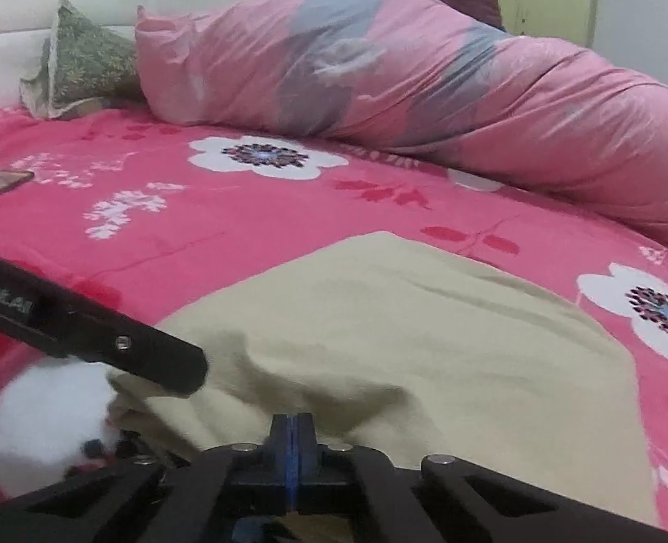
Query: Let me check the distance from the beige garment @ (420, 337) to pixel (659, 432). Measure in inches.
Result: 7.4 in.
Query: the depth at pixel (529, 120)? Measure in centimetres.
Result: 64.2 cm.
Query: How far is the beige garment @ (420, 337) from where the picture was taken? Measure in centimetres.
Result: 23.2 cm.
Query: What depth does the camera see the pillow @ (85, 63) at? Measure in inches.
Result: 31.1 in.
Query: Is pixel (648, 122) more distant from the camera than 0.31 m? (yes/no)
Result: Yes.
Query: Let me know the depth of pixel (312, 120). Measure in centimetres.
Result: 77.8 cm.
